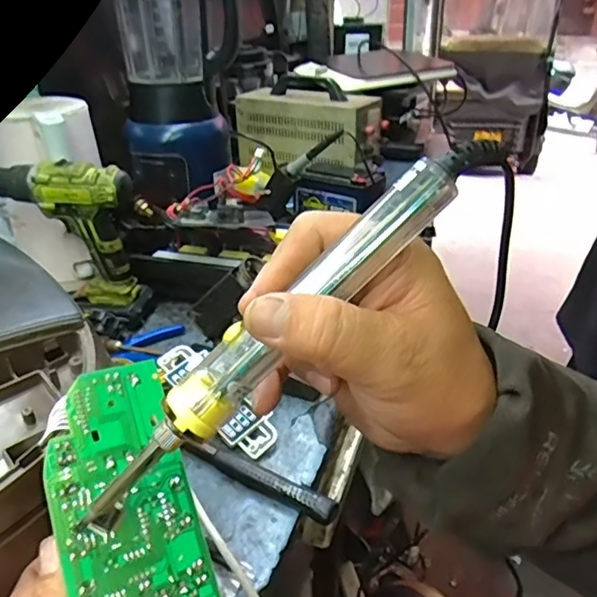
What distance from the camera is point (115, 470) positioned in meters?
0.27

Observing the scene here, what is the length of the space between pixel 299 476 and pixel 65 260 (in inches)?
20.23

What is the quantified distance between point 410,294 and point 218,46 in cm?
80.4

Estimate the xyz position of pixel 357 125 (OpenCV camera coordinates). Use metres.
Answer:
(0.117, -0.344, 1.107)

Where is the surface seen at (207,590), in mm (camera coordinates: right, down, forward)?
(-42, 135, 257)

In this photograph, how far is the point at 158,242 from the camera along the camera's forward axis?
866 millimetres

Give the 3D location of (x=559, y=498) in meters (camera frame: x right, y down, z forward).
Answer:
(0.120, 0.092, 0.255)

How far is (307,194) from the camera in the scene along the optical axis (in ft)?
3.42

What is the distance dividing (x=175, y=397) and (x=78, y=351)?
0.13 metres

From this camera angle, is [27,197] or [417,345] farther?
[27,197]

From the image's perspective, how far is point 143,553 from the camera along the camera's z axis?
0.26 metres

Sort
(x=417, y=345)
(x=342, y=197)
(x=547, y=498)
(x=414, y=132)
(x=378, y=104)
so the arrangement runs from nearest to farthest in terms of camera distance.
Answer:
(x=417, y=345) < (x=547, y=498) < (x=342, y=197) < (x=378, y=104) < (x=414, y=132)

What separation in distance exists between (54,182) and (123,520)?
20.53 inches

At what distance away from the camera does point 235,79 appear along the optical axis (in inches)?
52.48

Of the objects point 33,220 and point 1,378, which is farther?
point 33,220

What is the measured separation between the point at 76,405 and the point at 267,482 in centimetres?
27.2

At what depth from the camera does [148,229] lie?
85.4 centimetres

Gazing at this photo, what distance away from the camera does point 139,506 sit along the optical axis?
0.26m

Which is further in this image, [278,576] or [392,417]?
[278,576]

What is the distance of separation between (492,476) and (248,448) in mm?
350

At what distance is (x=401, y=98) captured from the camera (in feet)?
4.94

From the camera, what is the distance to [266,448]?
0.55 meters

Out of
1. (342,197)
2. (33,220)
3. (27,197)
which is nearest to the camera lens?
(27,197)
